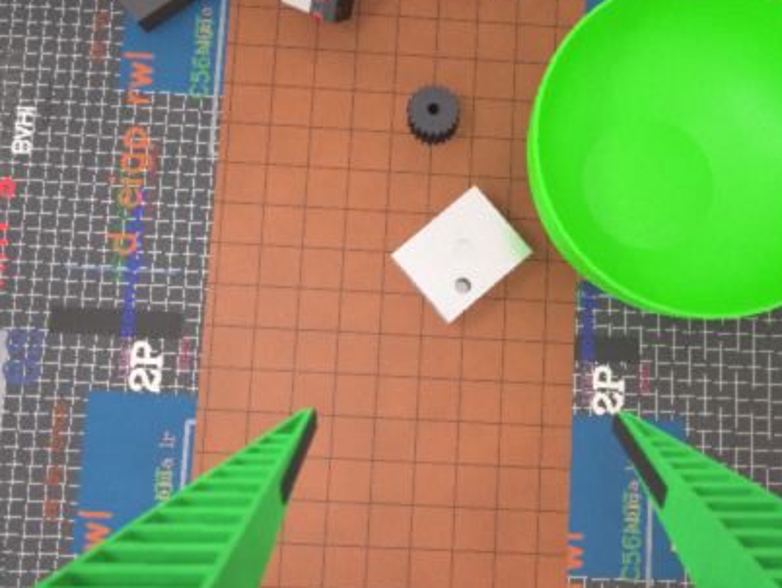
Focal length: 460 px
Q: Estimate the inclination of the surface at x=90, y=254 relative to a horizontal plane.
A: 0°
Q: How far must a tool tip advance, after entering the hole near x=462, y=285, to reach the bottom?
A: 2 cm
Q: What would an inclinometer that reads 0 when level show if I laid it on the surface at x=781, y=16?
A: 87°
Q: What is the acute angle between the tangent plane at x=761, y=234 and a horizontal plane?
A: 41°
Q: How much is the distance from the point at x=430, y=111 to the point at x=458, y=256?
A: 13 cm
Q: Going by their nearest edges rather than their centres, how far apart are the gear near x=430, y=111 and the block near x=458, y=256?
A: 5 cm
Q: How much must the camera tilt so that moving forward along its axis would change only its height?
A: 7°
